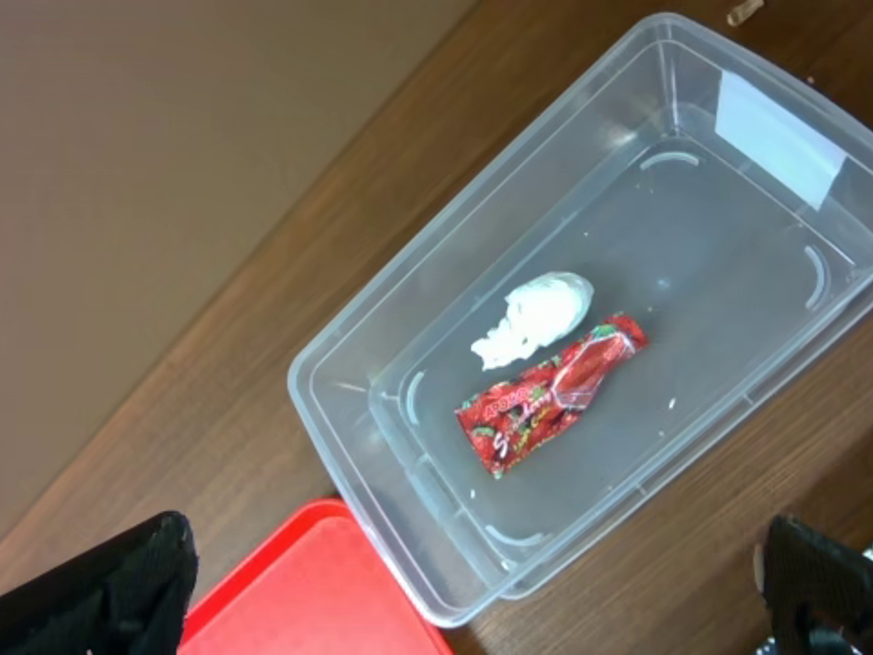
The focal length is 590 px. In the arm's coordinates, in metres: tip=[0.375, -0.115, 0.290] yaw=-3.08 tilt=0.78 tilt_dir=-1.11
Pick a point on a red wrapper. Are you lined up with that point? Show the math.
Red wrapper: at (528, 408)
Going straight down, the gripper lands at: (652, 506)
Error right in the image ≈ -0.074 m
Error up in the image ≈ 0.063 m
Image right, in the arm's axes = (cos(yaw), sin(yaw)) = (cos(-3.08), sin(-3.08)) = (-0.998, -0.062)
Image up, in the arm's axes = (-sin(yaw), cos(yaw)) = (0.062, -0.998)
Move = error right · image right + error up · image up = -0.074 · (-0.998, -0.062) + 0.063 · (0.062, -0.998) = (0.078, -0.058) m
New position = tip + move = (0.375, -0.115) + (0.078, -0.058) = (0.453, -0.173) m
Length of the move = √(0.078² + (-0.058)²) = 0.097 m
Lined up (within 0.02 m)? 0.097 ≥ 0.02, so no
